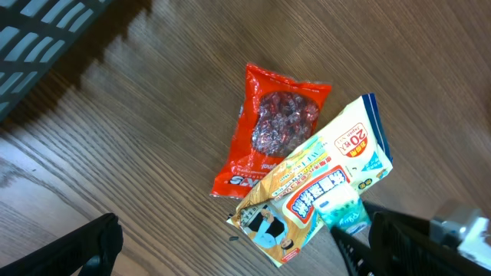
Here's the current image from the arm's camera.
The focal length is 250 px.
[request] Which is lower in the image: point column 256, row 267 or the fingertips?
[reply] In the image, point column 256, row 267 appears lower than the fingertips.
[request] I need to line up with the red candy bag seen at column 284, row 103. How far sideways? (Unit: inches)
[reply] Looks like 1.7 in right.
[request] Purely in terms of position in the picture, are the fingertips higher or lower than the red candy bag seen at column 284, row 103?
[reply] In the picture, the fingertips appear lower than the red candy bag seen at column 284, row 103.
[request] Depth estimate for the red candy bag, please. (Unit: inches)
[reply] About 10.9 in from the camera.
